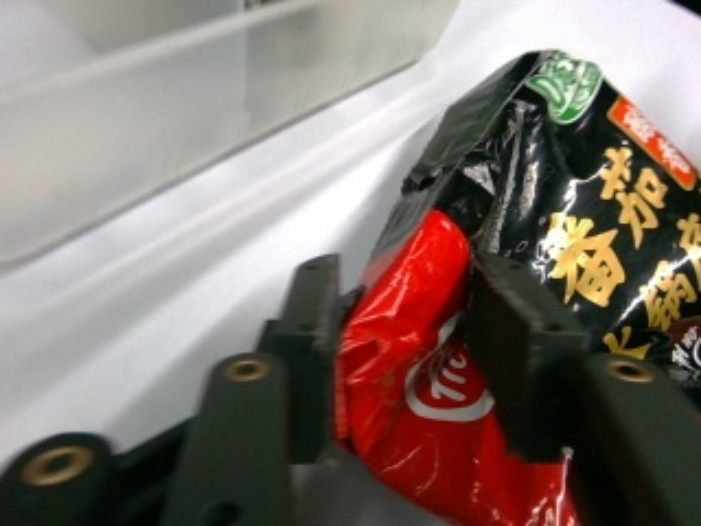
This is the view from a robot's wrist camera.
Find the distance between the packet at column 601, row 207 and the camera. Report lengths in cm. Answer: 12.4 cm
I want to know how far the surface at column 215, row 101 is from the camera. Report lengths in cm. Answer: 12.3 cm
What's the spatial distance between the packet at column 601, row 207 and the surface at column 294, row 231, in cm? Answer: 8.7 cm
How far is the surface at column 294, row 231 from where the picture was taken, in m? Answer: 0.147 m
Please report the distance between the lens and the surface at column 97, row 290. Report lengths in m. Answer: 0.119 m
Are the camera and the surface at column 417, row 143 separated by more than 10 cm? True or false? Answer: True
